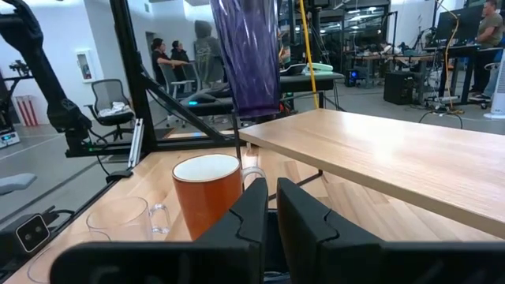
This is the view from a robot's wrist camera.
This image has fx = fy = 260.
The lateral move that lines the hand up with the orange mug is 0.068 m left.
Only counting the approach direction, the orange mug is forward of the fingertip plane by 0.200 m.
